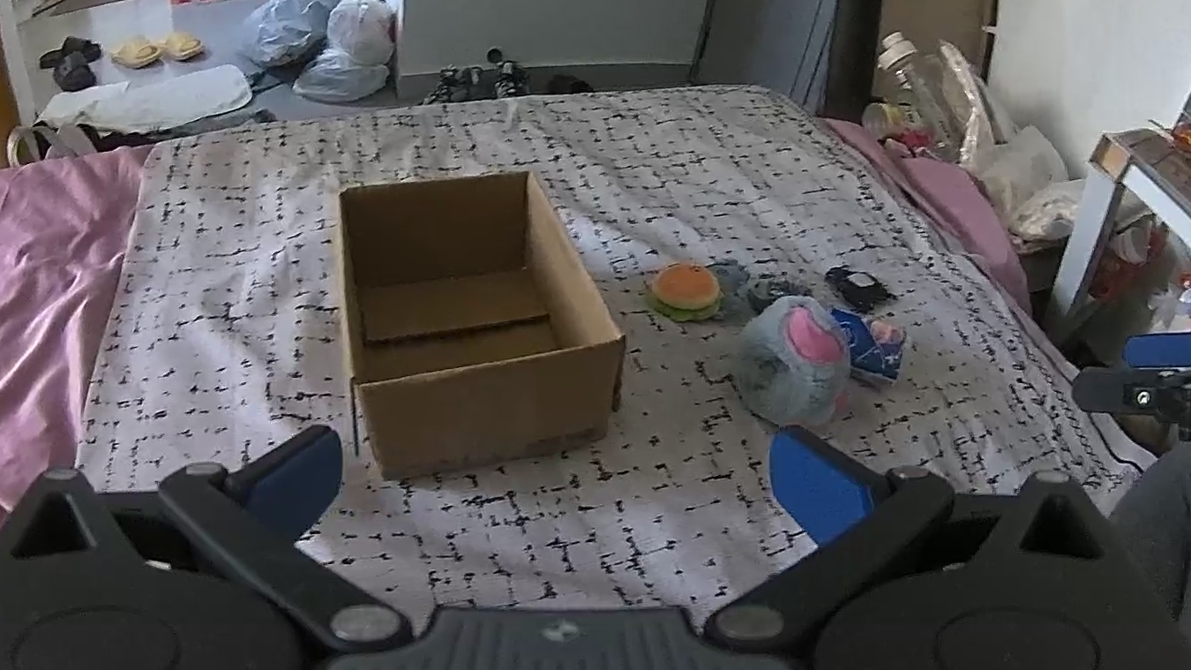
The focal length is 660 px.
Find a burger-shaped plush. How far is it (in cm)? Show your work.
Pixel: (687, 292)
Edge pixels: (647, 293), (721, 293)
Apparent size = 721 - 647 = 74 px
Physical size: about 6.3 cm
Depth = focal length * physical size / apparent size = 660 * 6.3 / 74 = 56.2 cm
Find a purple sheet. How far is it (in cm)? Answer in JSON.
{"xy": [35, 272], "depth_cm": 49.6}
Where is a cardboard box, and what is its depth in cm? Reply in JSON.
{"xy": [511, 368], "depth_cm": 35.9}
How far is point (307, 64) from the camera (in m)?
1.719
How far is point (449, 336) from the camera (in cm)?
50.4
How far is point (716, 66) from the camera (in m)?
1.934
